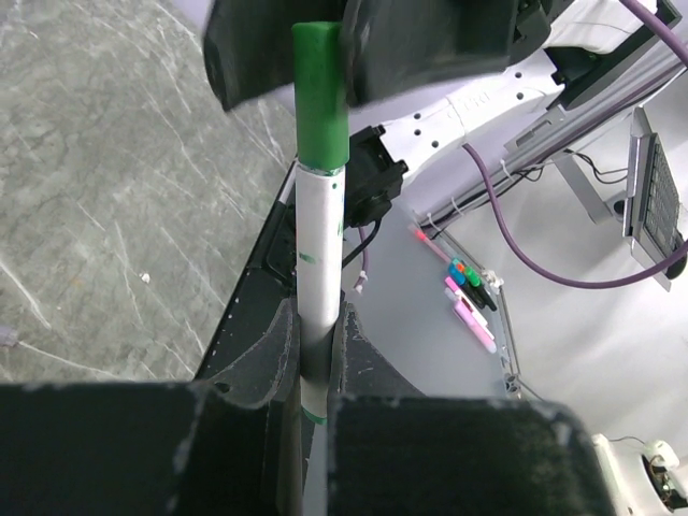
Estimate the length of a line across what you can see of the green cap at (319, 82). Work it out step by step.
Actual size ≈ 3.0 cm
Opposite edges: (317, 23), (324, 170)
Size in the image = √((324 − 317)² + (170 − 23)²) = 147 px
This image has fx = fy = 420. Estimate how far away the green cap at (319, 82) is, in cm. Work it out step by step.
Distance = focal length × actual size / size in the image = 420 × 3.0 / 147 = 8.6 cm
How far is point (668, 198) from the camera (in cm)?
64.0
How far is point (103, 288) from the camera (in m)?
0.315
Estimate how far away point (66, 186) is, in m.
0.335
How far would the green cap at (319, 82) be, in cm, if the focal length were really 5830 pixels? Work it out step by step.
Distance = focal length × actual size / size in the image = 5830 × 3.0 / 147 = 119.0 cm
